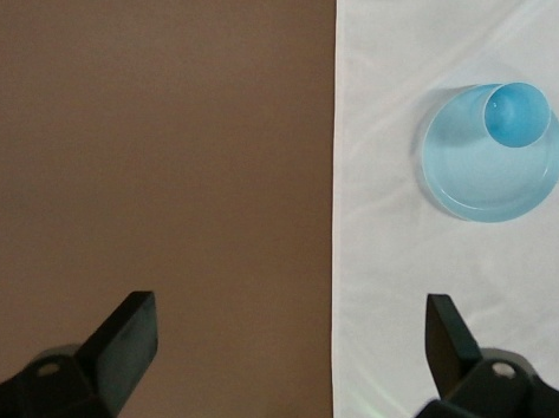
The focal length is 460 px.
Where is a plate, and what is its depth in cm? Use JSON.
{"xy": [482, 180], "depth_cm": 60.9}
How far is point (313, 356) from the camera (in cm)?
66.2
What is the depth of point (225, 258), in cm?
64.3
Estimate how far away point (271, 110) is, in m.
0.61
